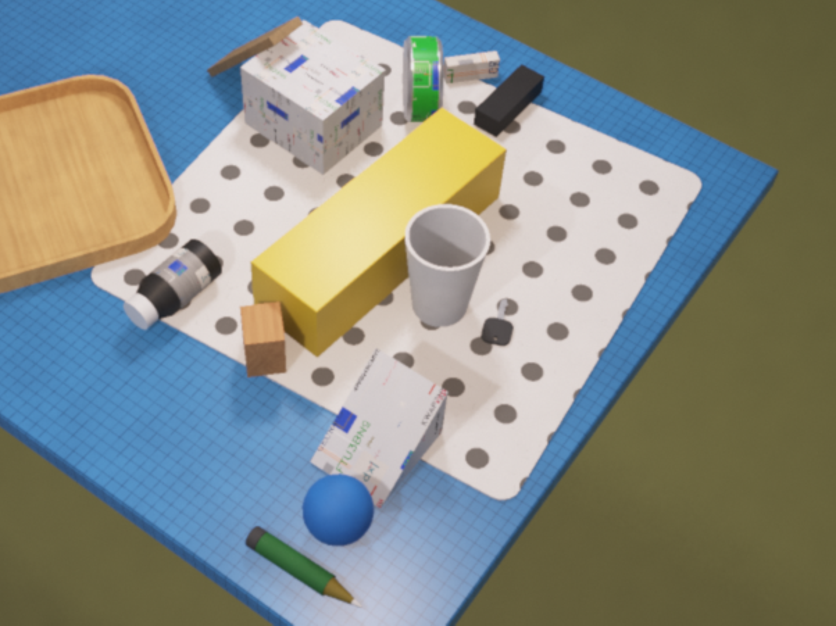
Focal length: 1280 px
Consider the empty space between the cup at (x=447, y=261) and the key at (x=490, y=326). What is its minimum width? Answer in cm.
1.9
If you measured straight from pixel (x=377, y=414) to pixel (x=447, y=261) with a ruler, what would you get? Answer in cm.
17.7
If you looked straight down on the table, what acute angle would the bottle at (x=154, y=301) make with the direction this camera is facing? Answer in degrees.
34
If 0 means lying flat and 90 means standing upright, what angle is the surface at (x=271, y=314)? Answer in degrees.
0
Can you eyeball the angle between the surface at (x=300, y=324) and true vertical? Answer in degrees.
0
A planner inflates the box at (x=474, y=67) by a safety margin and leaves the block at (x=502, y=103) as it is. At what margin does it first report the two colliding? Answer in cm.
2.0
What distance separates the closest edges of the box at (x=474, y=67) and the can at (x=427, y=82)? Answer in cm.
1.2
